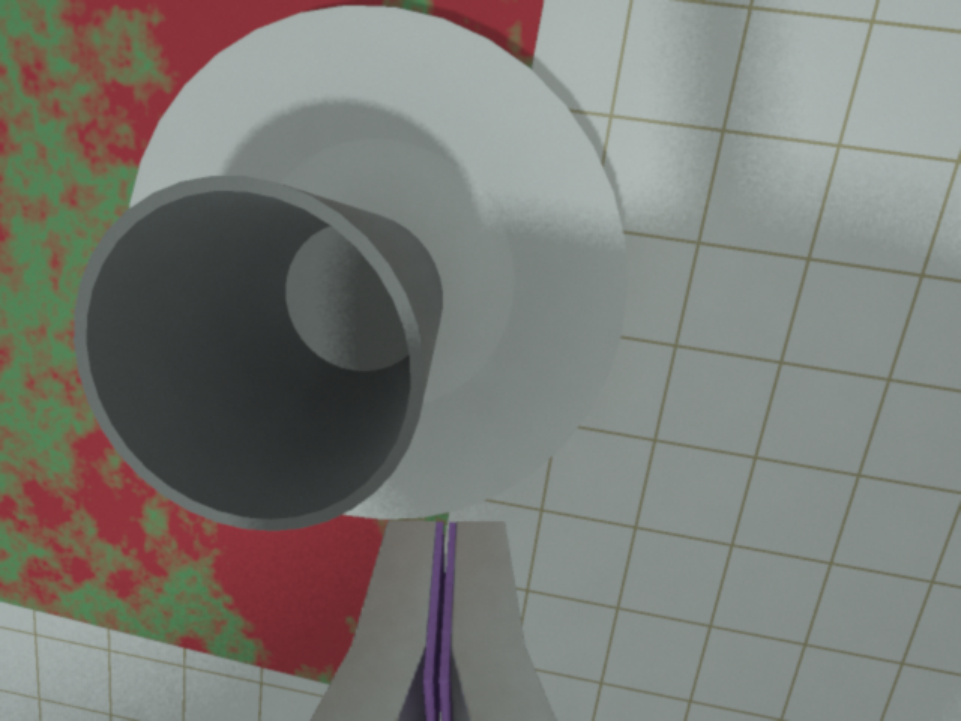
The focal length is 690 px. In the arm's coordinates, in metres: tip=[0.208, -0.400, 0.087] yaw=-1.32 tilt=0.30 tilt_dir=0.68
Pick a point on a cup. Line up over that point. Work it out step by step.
Cup: pixel (257, 347)
Going straight down, the gripper lands at: (512, 363)
Offset right in the image: about -0.076 m
Offset up in the image: about 0.008 m
Image right, in the arm's axes = (cos(yaw), sin(yaw)) = (cos(-1.32), sin(-1.32)) = (0.248, -0.969)
Image up, in the arm's axes = (-sin(yaw), cos(yaw)) = (0.969, 0.248)
Move = offset right * image right + offset up * image up = -0.076 * (0.248, -0.969) + 0.008 * (0.969, 0.248) = (-0.011, 0.076) m
New position = tip + move = (0.208, -0.400) + (-0.011, 0.076) = (0.197, -0.324) m
Distance to move = sqrt((-0.011)^2 + 0.076^2) = 0.077 m
Lined up before moving (within 0.02 m)? 0.077 >= 0.02, so no
